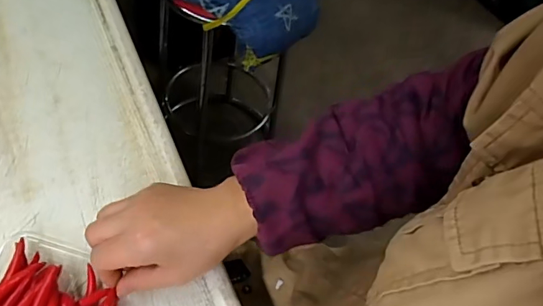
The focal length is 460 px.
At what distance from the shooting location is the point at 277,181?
0.327 m

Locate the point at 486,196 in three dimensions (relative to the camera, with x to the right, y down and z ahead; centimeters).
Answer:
(9.2, 1.9, 20.7)

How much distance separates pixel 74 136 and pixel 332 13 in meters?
1.977

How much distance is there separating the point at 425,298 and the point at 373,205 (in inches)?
5.60

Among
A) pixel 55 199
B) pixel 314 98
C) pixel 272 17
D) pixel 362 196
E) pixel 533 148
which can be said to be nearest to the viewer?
pixel 533 148

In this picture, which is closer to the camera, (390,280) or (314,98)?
(390,280)

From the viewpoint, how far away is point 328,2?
2.257 m

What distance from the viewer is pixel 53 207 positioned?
40.8cm

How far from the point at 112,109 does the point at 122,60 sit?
0.234ft

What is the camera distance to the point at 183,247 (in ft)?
1.054

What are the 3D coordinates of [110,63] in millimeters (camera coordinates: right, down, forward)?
(-190, -105, 526)

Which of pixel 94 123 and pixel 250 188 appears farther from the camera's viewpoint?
pixel 94 123

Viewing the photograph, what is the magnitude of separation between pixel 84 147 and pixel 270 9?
1.932 ft

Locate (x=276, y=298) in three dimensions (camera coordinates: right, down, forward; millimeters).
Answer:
(3, 143, 452)

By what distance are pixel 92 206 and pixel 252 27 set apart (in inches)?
23.44

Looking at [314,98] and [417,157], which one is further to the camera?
[314,98]

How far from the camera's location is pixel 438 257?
217 millimetres

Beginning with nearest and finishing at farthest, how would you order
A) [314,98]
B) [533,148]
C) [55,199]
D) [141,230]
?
[533,148] < [141,230] < [55,199] < [314,98]

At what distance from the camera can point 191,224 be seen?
323 mm

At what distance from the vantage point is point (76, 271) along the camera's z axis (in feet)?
1.225

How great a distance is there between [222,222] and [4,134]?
0.886 feet

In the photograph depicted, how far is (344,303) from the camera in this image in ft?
1.229

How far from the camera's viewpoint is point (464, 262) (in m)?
0.200
